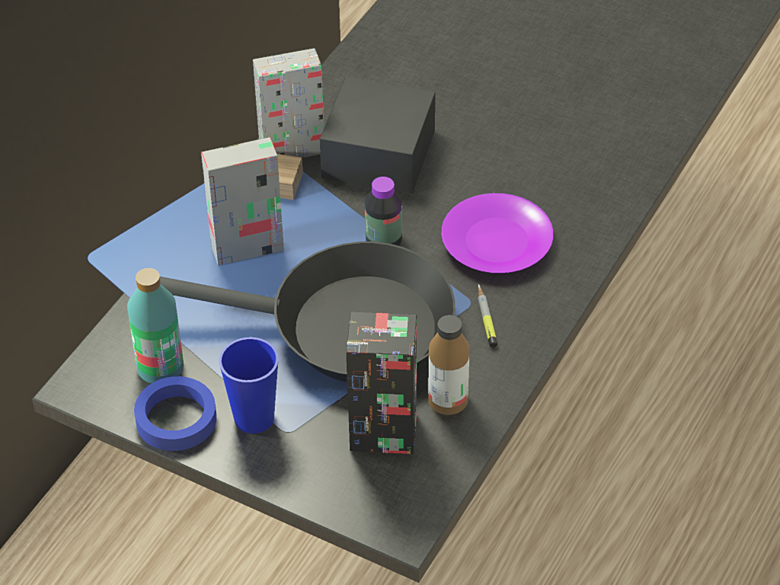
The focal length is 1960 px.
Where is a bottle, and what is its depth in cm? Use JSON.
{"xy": [449, 367], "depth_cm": 245.7}
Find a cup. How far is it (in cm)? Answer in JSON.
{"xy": [250, 382], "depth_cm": 241.5}
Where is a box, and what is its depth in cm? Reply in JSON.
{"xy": [290, 102], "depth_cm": 277.0}
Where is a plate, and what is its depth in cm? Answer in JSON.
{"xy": [497, 232], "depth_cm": 274.2}
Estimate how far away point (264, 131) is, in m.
2.796
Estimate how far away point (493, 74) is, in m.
2.977
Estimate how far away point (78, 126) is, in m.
3.088
